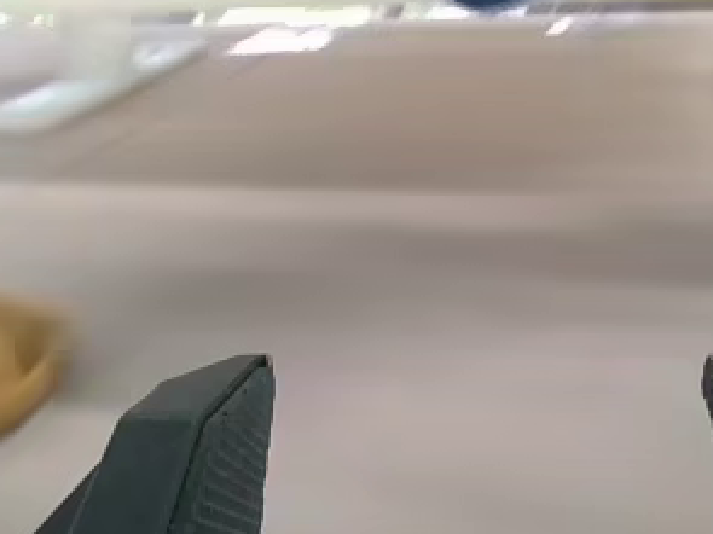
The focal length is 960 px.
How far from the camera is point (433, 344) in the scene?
0.23 metres

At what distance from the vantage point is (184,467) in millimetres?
72

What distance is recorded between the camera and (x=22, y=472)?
0.20 m

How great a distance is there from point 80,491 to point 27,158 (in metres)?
0.39

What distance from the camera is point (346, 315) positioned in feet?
0.84

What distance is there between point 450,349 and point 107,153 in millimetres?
249

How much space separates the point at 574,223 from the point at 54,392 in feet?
0.54

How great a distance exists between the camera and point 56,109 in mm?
481

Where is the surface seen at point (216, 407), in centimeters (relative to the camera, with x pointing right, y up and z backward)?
(-1.2, -1.2, -8.3)

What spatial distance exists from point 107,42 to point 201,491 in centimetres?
45.5

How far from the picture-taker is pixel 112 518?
68mm

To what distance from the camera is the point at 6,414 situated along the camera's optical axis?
0.703 feet

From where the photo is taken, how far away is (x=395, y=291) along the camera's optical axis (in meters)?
0.27

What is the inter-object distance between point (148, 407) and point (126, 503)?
0.53 inches

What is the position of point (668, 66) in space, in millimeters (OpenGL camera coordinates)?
(156, 101, -477)

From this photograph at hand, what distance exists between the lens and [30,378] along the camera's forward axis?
0.22m

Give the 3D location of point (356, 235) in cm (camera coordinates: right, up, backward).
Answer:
(0.0, 1.0, -30.9)
